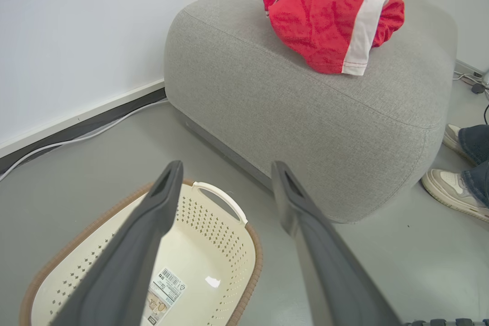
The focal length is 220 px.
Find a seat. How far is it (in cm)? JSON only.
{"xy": [314, 118], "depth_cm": 31.9}
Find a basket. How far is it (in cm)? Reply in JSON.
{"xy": [210, 226], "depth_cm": 39.6}
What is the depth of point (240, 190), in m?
0.51
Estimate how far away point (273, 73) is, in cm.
33.6
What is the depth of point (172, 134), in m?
0.60
